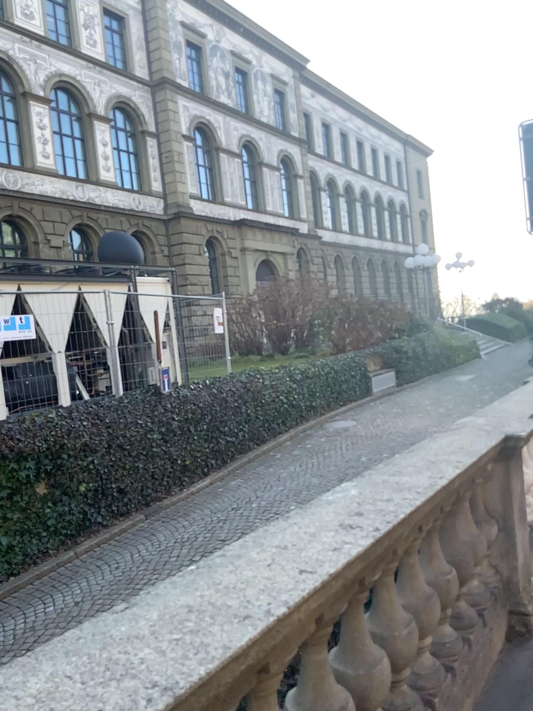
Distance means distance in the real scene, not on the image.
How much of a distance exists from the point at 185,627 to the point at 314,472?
1260mm

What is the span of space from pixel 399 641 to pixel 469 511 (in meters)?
0.97

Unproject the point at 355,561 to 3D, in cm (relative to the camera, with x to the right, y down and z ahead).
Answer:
(21, 50, 138)

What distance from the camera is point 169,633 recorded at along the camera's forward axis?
3.33 ft

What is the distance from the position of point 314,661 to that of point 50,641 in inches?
31.9

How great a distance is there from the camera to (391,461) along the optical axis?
2.33m

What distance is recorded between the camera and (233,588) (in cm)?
118

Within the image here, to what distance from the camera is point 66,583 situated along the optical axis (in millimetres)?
1276

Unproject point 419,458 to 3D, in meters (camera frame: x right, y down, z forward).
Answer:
(0.62, 0.44, 2.34)

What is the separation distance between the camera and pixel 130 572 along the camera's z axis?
1.31m

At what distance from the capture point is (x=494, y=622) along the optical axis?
9.06ft

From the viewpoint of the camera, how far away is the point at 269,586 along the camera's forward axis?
120cm

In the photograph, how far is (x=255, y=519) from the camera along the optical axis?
65.2 inches

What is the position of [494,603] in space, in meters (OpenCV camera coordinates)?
(1.17, 1.30, 2.98)

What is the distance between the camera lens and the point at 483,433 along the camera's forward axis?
2.79 meters
